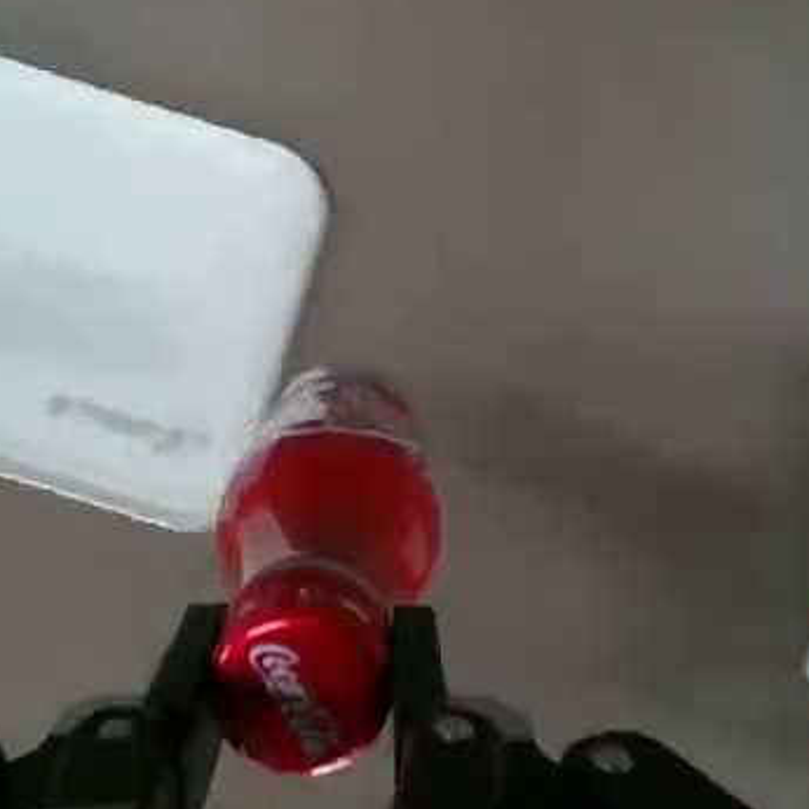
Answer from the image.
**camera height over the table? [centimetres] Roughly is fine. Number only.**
49

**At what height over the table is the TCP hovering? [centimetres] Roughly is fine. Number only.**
35

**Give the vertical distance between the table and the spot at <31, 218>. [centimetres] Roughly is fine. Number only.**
0

